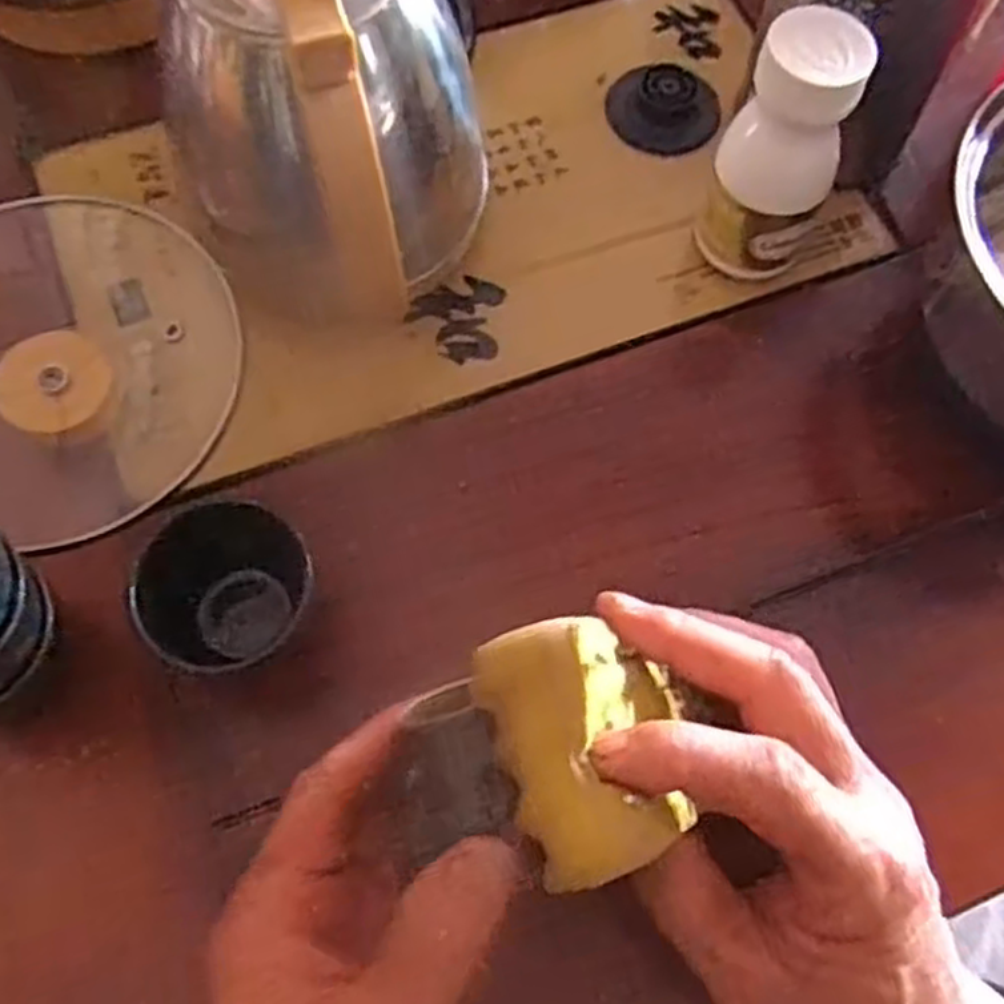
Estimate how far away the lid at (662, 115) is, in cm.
48.0
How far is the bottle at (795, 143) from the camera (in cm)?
40.5
